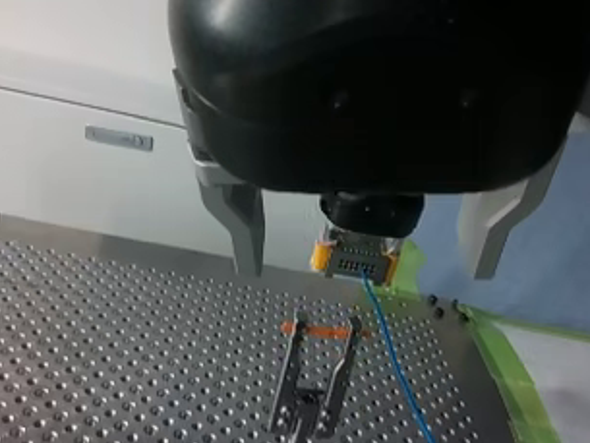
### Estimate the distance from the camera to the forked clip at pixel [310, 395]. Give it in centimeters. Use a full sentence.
From where the picture was taken, the forked clip at pixel [310, 395] is about 27.3 cm away.

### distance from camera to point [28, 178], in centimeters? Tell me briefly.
Along the camera's viewing axis, point [28, 178] is 110.6 cm out.

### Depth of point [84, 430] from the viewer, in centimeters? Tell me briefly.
The camera sees point [84, 430] at a depth of 39.0 cm.

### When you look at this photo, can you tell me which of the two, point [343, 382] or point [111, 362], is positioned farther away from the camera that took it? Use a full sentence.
Measured from the camera, the farther of point [343, 382] and point [111, 362] is point [111, 362].

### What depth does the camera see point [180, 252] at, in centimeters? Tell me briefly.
Looking through the camera, point [180, 252] is about 66.2 cm away.

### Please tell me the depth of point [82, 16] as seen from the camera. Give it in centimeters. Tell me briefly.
The camera is separated from point [82, 16] by 124.7 cm.

